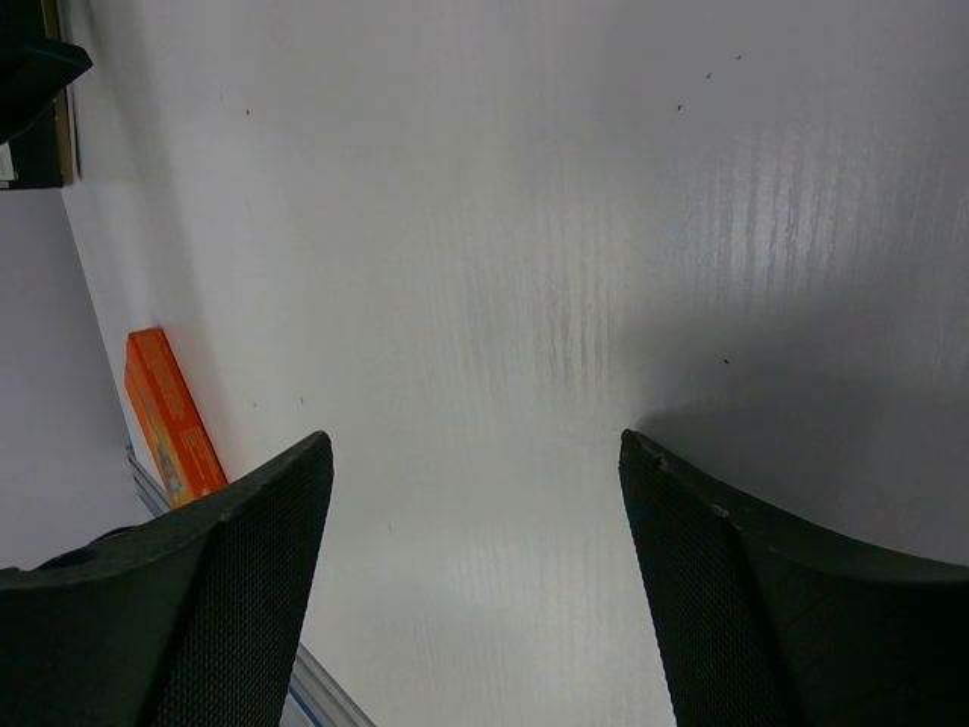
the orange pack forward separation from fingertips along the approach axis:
0.18 m
